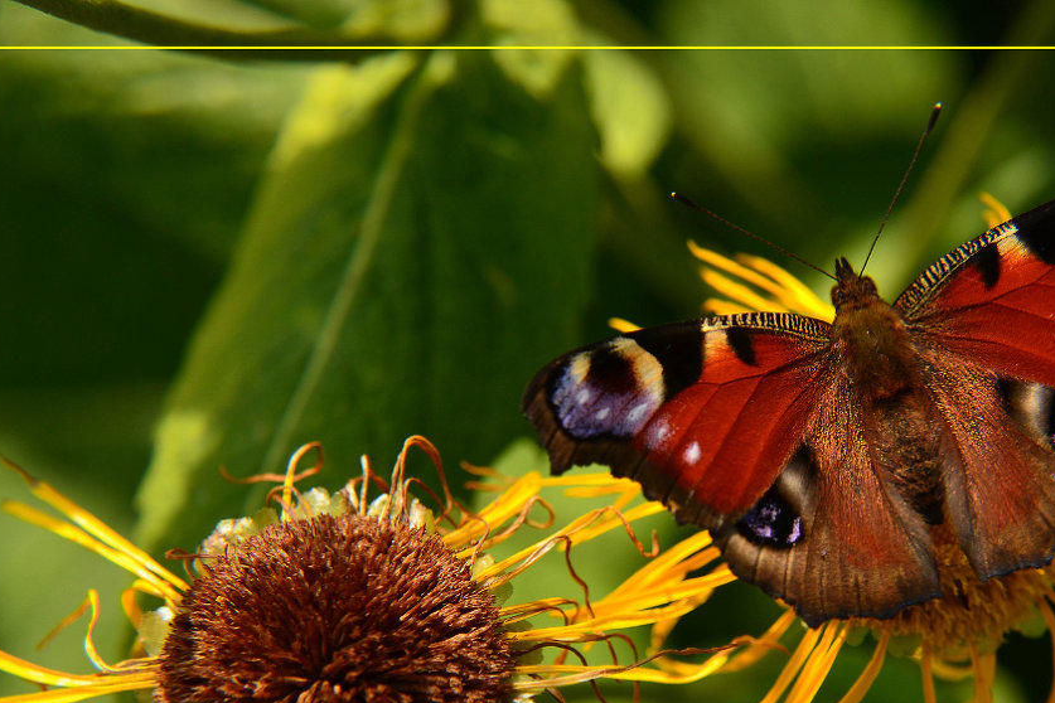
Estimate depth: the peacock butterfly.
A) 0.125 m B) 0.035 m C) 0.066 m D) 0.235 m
A)
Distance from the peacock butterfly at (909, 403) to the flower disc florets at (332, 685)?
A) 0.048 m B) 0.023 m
A)
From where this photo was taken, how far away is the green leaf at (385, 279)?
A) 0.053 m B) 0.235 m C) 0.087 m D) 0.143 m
D)
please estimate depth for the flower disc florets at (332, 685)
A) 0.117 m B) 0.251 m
A)
